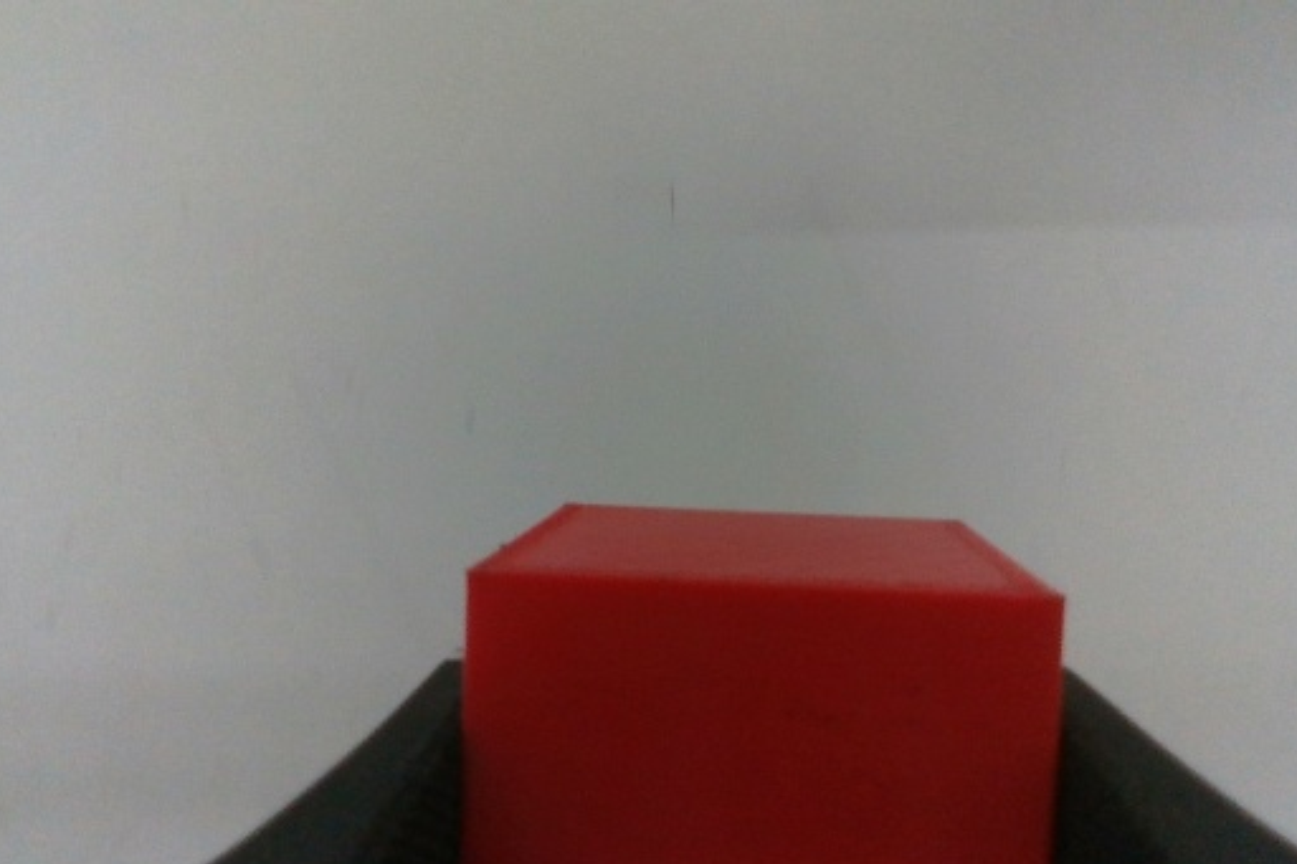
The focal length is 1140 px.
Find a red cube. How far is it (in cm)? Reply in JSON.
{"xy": [766, 680], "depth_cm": 10.1}
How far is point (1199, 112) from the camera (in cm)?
26.1
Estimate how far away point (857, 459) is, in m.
0.26
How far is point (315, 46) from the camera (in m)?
0.26
